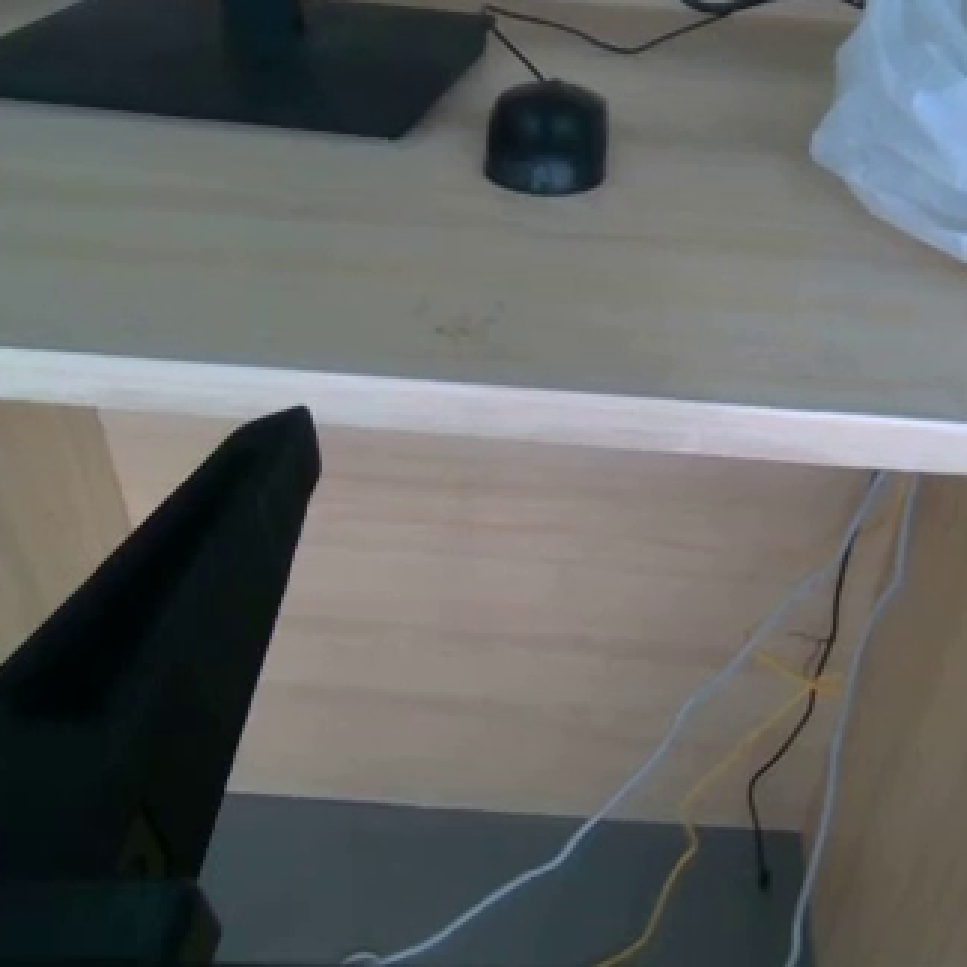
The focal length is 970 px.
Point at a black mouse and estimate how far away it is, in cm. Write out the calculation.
Location: (550, 114)
Endpoints: (491, 132), (607, 144)
Apparent size = √((607 - 491)² + (144 - 132)²) = 117 px
True size ≈ 4.7 cm
Distance from the camera = focal length × true size / apparent size = 970 × 4.7 / 117 = 39.0 cm
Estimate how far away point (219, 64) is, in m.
0.467
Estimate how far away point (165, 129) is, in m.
0.418
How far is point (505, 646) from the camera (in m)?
0.993
